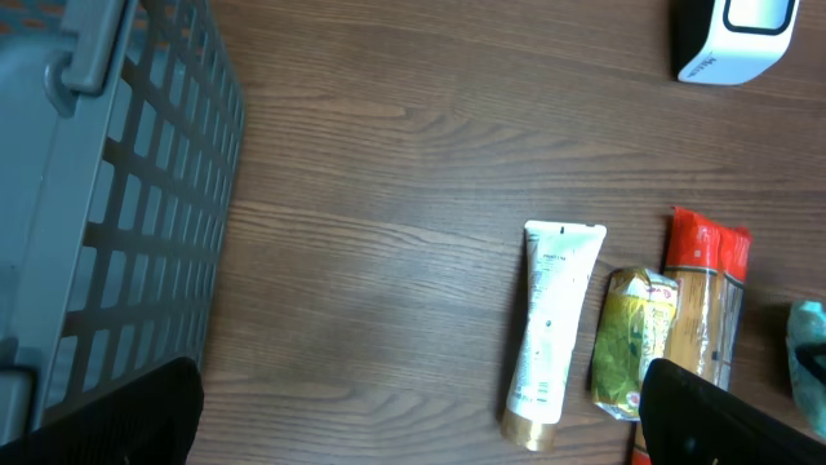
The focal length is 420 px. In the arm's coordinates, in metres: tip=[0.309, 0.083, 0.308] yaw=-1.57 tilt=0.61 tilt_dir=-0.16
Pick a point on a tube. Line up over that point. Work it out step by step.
Tube: at (563, 243)
Spot straight below the gripper: (378, 315)
Gap right in the picture ≈ 0.172 m
Gap up in the picture ≈ 0.068 m
Picture right, in the arm's axes = (cos(yaw), sin(yaw)) = (cos(-1.57), sin(-1.57)) = (0.001, -1.000)
Picture up, in the arm's axes = (-sin(yaw), cos(yaw)) = (1.000, 0.001)
Move = gap right · picture right + gap up · picture up = 0.172 · (0.001, -1.000) + 0.068 · (1.000, 0.001) = (0.068, -0.172) m
Target = tip + move = (0.309, 0.083) + (0.068, -0.172) = (0.377, -0.089) m
Length of the move = √(0.068² + (-0.172)²) = 0.185 m
Lined up before the move (within 0.02 m)? 0.185 ≥ 0.02, so no
